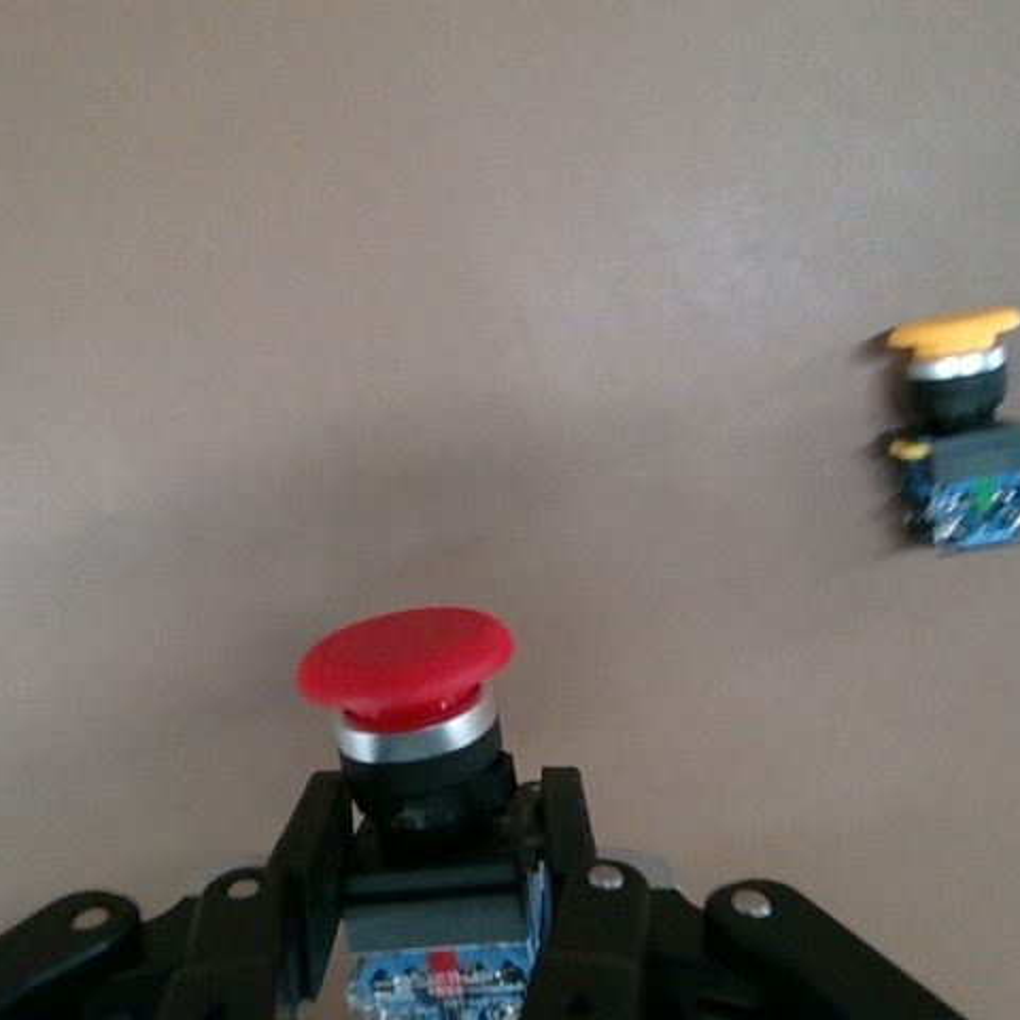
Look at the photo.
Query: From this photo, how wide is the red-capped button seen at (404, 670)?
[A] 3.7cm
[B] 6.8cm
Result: [A] 3.7cm
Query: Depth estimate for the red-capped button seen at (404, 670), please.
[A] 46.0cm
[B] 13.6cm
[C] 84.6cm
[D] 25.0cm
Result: [B] 13.6cm
